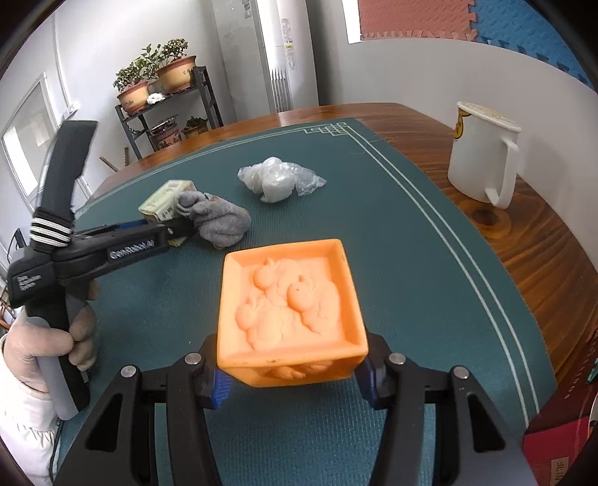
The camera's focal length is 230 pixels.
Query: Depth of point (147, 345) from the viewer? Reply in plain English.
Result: I'd estimate 14.2 centimeters.
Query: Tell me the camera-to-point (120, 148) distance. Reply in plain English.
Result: The camera is 136.1 centimeters from point (120, 148).
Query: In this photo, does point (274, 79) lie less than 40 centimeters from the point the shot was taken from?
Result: no
